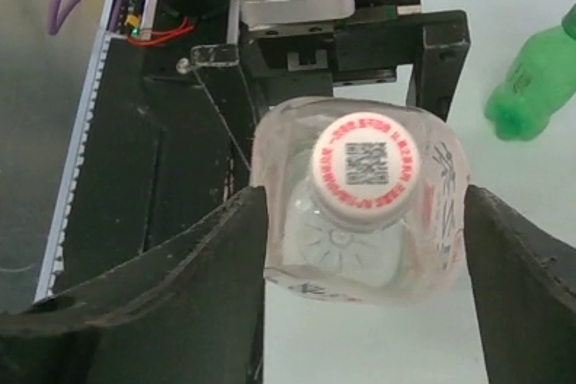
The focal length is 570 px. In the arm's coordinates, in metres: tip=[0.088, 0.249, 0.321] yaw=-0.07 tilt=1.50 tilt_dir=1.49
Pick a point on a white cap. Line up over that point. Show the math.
White cap: at (367, 157)
Spot straight below the gripper: (363, 198)
Gap right in the image: about -0.001 m
Gap up in the image: about 0.010 m
Image right, in the arm's axes = (cos(yaw), sin(yaw)) = (cos(-0.07), sin(-0.07)) = (0.998, -0.070)
Image up, in the arm's axes = (-sin(yaw), cos(yaw)) = (0.070, 0.998)
Move = gap right * image right + gap up * image up = -0.001 * (0.998, -0.070) + 0.010 * (0.070, 0.998) = (0.000, 0.010) m
Target = tip + move = (0.088, 0.249) + (0.000, 0.010) = (0.088, 0.259) m
Length of the move = sqrt(0.000^2 + 0.010^2) = 0.010 m
Lined up before the move (within 0.02 m)? 0.010 < 0.02, so yes
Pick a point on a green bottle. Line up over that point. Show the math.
Green bottle: at (552, 67)
Spot straight below the gripper: (363, 198)
Gap right in the image: about 0.196 m
Gap up in the image: about 0.243 m
Image right, in the arm's axes = (cos(yaw), sin(yaw)) = (cos(-0.07), sin(-0.07)) = (0.998, -0.070)
Image up, in the arm's axes = (-sin(yaw), cos(yaw)) = (0.070, 0.998)
Move = gap right * image right + gap up * image up = 0.196 * (0.998, -0.070) + 0.243 * (0.070, 0.998) = (0.213, 0.229) m
Target = tip + move = (0.088, 0.249) + (0.213, 0.229) = (0.301, 0.478) m
Length of the move = sqrt(0.213^2 + 0.229^2) = 0.313 m
Lined up before the move (within 0.02 m)? 0.313 >= 0.02, so no
